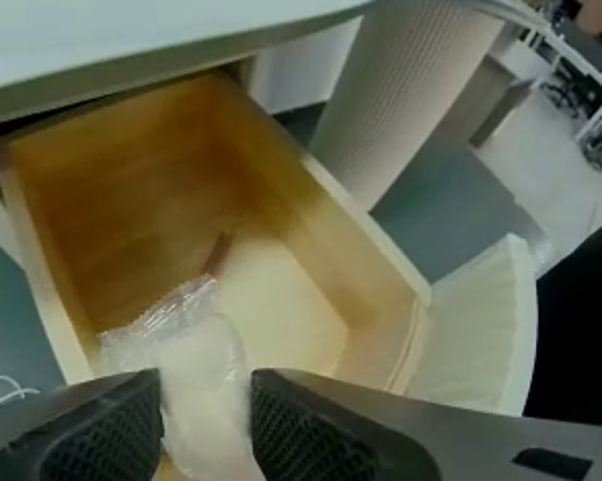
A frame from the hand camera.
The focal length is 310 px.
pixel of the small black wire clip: not visible
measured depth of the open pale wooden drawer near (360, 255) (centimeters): 25.3
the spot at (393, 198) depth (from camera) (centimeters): 126.7
